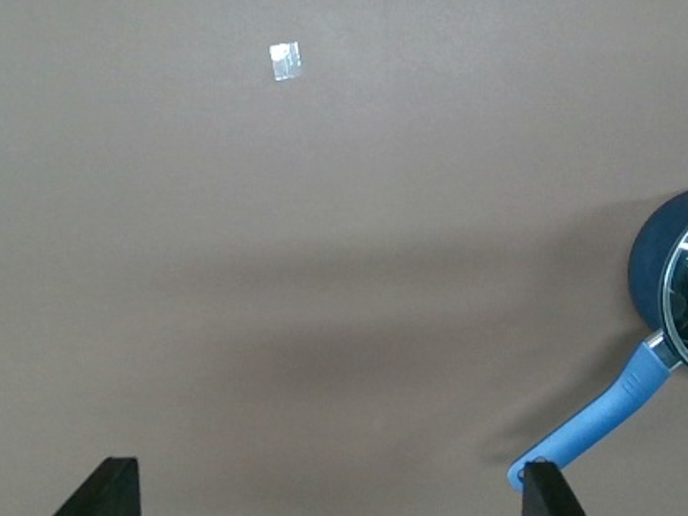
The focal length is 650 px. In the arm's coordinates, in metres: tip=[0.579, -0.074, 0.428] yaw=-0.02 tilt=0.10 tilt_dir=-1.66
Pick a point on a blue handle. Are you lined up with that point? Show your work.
Blue handle: pixel (646, 372)
Going straight down, the gripper lands at: (367, 208)
Offset right in the image ≈ 0.232 m
Offset up in the image ≈ -0.129 m
Image right, in the arm's axes = (cos(yaw), sin(yaw)) = (cos(-0.02), sin(-0.02)) = (1.000, -0.020)
Image up, in the arm's axes = (-sin(yaw), cos(yaw)) = (0.020, 1.000)
Move = offset right · image right + offset up · image up = 0.232 · (1.000, -0.020) + (-0.129) · (0.020, 1.000) = (0.229, -0.134) m
Goal = tip + move = (0.579, -0.074) + (0.229, -0.134) = (0.808, -0.208) m
Distance to move = √(0.229² + (-0.134)²) = 0.265 m
Lined up (within 0.02 m)? 0.265 ≥ 0.02, so no
